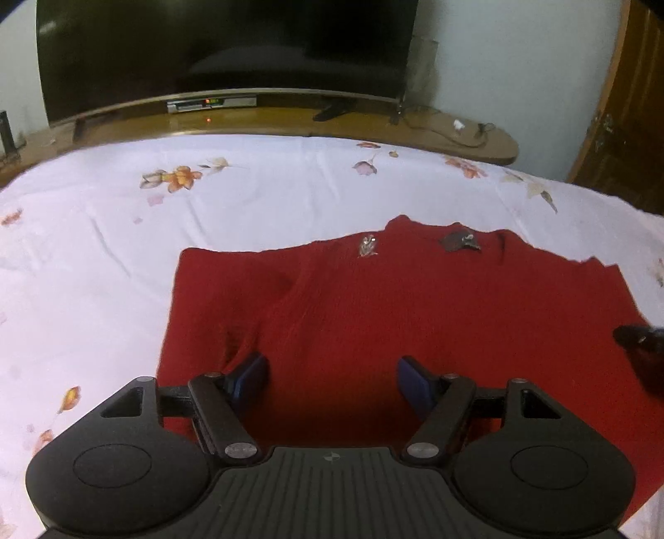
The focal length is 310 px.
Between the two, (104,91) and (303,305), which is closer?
(303,305)

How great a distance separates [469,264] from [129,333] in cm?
26.5

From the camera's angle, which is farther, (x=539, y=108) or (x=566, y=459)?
(x=539, y=108)

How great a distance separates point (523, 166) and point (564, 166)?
260 mm

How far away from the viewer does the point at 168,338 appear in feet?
0.500

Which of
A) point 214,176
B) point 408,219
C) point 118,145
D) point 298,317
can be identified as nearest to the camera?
point 298,317

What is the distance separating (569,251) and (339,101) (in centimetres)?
72.2

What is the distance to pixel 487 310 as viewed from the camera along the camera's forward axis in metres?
0.196

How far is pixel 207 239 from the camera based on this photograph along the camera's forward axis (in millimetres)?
241

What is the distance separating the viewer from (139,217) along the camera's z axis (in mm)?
250

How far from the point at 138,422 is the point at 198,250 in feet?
0.463

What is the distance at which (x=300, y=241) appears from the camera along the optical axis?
0.253 m

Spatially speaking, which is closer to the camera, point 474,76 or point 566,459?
point 566,459

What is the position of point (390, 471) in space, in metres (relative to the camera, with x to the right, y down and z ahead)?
(0.012, 0.038, 0.055)

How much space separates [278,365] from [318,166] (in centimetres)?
27.0

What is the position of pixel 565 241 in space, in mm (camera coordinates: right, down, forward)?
(309, -58, 322)

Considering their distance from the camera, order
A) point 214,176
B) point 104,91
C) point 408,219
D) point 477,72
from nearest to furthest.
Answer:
point 408,219, point 214,176, point 104,91, point 477,72

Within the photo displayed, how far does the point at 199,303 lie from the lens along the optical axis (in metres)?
0.162

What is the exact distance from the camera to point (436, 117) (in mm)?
867

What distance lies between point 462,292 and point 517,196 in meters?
0.280

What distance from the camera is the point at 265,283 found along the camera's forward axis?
17.9 centimetres

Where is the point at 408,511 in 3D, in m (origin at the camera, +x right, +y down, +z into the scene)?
(0.013, 0.040, 0.042)

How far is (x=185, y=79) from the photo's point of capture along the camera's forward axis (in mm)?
655
